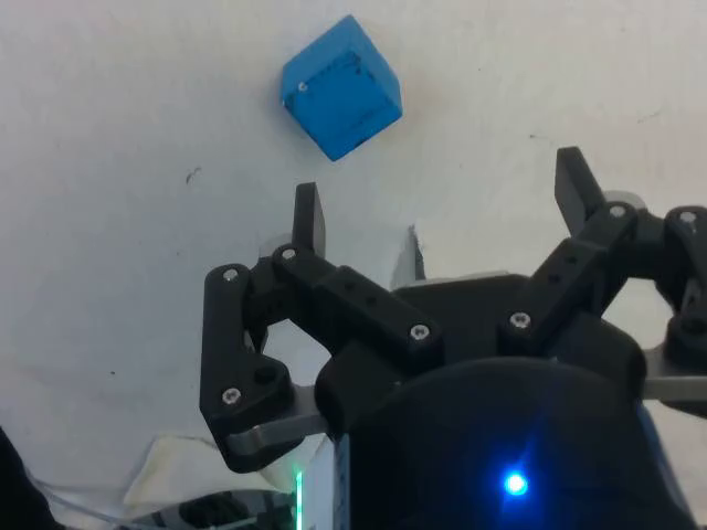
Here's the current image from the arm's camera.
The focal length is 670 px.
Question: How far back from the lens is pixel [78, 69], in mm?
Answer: From where the picture was taken, pixel [78, 69] is about 405 millimetres away.

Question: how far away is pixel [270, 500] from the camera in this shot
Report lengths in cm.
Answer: From the lens, pixel [270, 500] is about 65.0 centimetres away.

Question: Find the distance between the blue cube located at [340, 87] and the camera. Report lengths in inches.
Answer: From the viewpoint of this photo, the blue cube located at [340, 87] is 14.2 inches away.

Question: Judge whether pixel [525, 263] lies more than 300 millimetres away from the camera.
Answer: Yes.

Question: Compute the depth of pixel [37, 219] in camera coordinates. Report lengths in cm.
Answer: The distance between the lens and pixel [37, 219] is 47.2 centimetres.

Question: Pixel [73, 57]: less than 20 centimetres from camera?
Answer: No.

